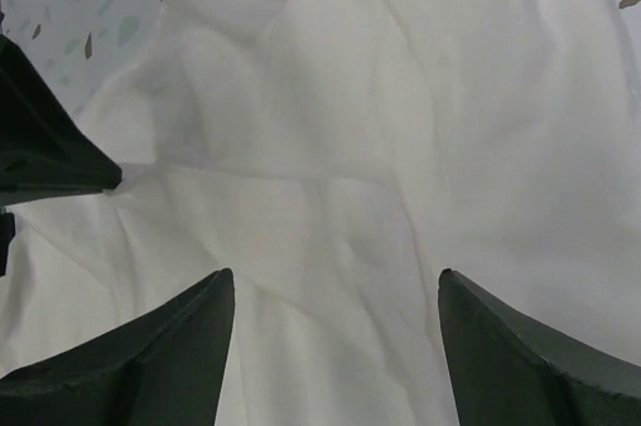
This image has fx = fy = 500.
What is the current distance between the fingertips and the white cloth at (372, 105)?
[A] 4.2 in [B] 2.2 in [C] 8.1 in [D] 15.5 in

A

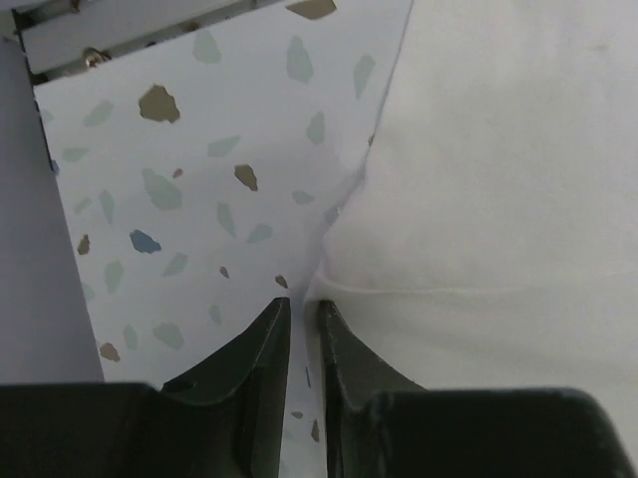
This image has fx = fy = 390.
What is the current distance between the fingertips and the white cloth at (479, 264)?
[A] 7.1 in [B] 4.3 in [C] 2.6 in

C

